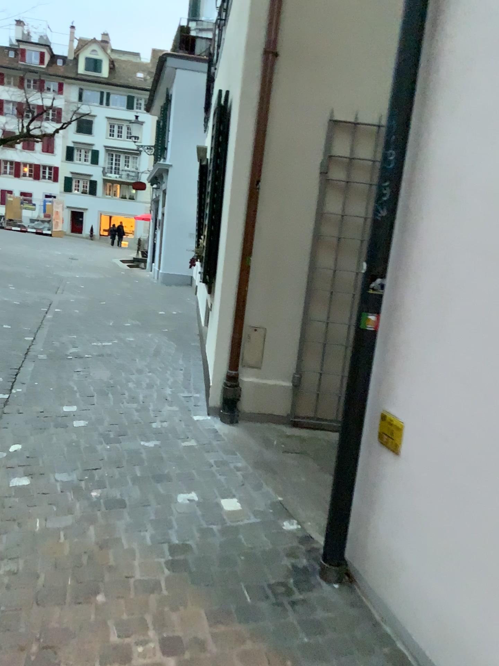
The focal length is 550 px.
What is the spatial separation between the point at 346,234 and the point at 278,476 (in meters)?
1.70

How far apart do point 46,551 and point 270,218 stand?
2.48 m

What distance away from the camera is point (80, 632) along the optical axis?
5.77 ft

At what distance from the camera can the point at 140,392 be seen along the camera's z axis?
4312 mm

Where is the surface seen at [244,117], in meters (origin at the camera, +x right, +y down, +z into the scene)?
(-0.03, -1.36, 3.60)

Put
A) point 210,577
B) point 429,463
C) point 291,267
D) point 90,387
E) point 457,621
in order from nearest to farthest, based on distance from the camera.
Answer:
point 457,621 < point 429,463 < point 210,577 < point 291,267 < point 90,387

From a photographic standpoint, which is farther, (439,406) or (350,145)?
(350,145)

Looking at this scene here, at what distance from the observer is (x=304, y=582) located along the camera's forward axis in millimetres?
2135

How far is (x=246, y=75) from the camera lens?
358 centimetres

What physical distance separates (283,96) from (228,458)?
236 centimetres

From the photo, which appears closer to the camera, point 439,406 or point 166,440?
point 439,406

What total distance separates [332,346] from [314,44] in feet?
6.58

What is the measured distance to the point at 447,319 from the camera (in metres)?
1.74

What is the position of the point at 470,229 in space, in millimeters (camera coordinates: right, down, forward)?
(665, -289, 1648)

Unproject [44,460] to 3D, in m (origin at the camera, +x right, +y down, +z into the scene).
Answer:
(-1.12, 0.74, 3.02)

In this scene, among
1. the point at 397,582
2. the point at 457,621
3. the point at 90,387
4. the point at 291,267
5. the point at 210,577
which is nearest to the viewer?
the point at 457,621

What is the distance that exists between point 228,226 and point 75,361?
2.12 meters

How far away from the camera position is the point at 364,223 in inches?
146

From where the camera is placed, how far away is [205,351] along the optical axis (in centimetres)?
405

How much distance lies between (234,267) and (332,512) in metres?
2.03

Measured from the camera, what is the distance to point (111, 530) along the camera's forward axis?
93.4 inches

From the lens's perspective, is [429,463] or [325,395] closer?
[429,463]

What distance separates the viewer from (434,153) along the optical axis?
1.85m
